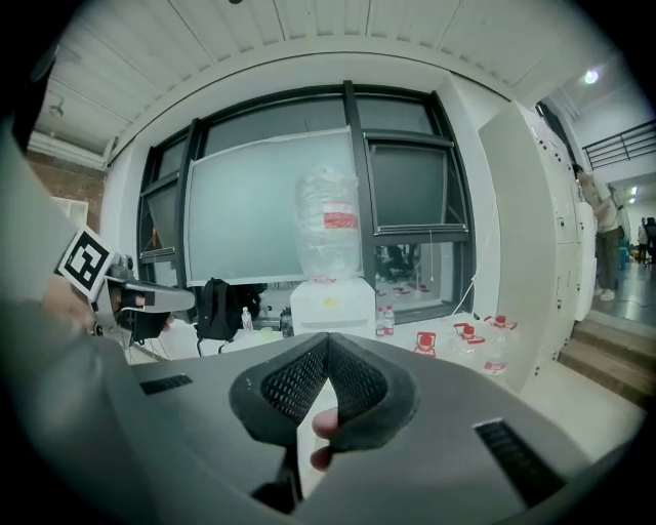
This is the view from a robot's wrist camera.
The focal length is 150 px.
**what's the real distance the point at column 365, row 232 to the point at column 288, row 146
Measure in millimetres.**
I'd say 1005 millimetres.

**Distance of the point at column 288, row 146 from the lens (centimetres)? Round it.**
Maybe 117 centimetres.

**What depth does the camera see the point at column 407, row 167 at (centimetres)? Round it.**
Close to 116 centimetres.

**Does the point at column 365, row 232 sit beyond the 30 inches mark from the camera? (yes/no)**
yes

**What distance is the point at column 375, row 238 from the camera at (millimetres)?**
The point at column 375, row 238 sits about 1101 millimetres away.

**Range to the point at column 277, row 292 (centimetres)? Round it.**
131 centimetres from the camera.

